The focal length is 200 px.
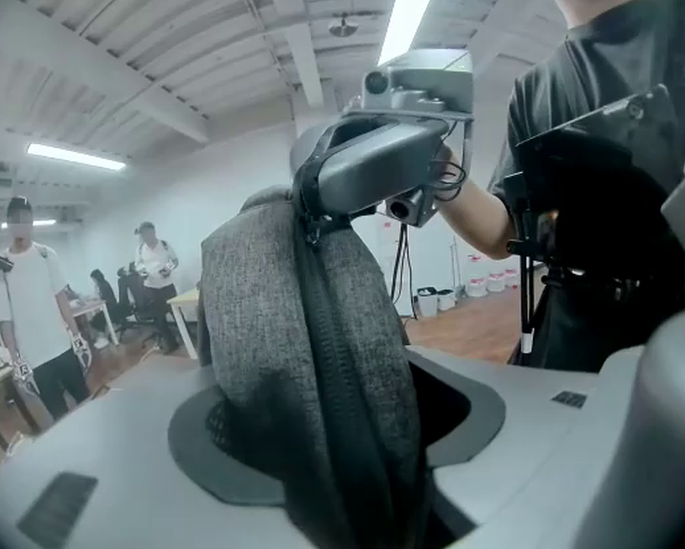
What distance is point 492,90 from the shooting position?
1.84 meters

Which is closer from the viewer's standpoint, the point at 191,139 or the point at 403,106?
the point at 403,106

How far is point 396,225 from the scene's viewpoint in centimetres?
218.5

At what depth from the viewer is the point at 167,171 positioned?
2148mm

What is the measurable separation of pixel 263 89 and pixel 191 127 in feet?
3.35

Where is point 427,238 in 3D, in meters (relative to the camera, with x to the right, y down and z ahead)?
(1.122, -0.450, 2.481)

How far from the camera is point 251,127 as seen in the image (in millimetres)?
2044

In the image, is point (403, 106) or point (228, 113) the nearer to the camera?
point (403, 106)

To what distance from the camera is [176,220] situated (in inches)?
93.04

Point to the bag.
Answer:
(269, 349)

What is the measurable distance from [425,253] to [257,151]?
2587mm

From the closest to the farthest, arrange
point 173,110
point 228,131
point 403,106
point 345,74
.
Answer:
point 403,106, point 173,110, point 345,74, point 228,131

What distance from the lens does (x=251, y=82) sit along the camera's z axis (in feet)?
5.03

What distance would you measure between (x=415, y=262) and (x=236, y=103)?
3184 millimetres

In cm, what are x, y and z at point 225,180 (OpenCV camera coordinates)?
(-157.8, -122.3, 225.2)

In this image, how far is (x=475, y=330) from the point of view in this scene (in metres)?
1.86

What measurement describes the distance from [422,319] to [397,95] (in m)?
2.45

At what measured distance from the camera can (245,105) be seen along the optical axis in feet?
6.28
